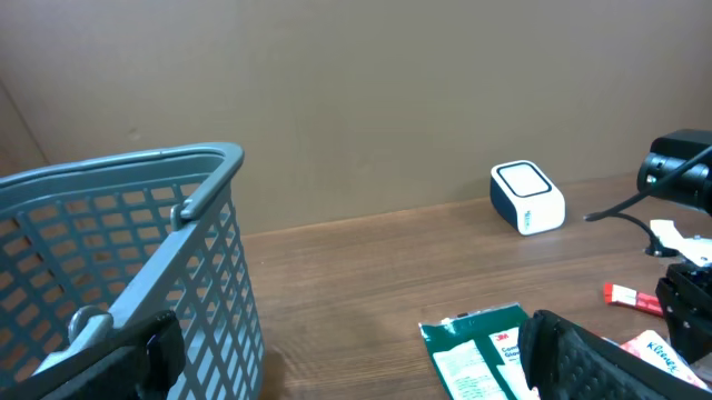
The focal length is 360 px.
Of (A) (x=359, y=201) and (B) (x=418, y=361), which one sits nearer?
(B) (x=418, y=361)

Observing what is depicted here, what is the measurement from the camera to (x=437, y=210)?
2.412 ft

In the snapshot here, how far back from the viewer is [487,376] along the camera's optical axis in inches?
15.18

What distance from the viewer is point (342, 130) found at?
2.218ft

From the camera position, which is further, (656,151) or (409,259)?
(409,259)

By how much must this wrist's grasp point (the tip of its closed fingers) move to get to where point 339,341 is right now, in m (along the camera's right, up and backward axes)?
(-0.022, -0.153, -0.382)

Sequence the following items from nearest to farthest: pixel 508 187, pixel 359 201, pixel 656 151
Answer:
pixel 656 151
pixel 508 187
pixel 359 201

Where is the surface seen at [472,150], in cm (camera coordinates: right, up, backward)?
(22.6, 10.0, -70.8)

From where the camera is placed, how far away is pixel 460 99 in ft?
2.164

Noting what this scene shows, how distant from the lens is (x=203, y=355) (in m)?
0.260

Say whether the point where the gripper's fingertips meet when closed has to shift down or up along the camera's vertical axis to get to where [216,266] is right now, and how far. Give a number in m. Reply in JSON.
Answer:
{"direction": "down", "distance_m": 0.022}

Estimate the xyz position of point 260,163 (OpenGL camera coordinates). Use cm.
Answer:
(-18.7, 7.2, -69.8)

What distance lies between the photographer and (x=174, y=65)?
1.992 feet

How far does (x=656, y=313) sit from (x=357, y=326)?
37.3cm

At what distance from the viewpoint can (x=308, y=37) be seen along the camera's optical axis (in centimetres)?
59.7

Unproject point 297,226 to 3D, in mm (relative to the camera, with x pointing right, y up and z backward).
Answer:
(-127, -53, -767)

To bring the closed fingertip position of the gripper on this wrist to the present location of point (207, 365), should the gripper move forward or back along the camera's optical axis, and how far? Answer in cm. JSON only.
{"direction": "forward", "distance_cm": 17.6}

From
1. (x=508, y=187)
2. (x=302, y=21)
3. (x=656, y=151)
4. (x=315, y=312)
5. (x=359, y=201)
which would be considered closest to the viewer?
(x=656, y=151)

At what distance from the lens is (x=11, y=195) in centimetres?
39.3

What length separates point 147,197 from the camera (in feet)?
1.326

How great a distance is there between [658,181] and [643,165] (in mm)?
24

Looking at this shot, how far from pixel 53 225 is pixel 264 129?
34.9 cm

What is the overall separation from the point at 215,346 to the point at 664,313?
0.431 metres

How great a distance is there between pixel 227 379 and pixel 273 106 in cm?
47.2

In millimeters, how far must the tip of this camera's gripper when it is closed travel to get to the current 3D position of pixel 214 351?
234

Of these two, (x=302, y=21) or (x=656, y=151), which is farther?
(x=302, y=21)

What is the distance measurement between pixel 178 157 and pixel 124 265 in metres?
0.170
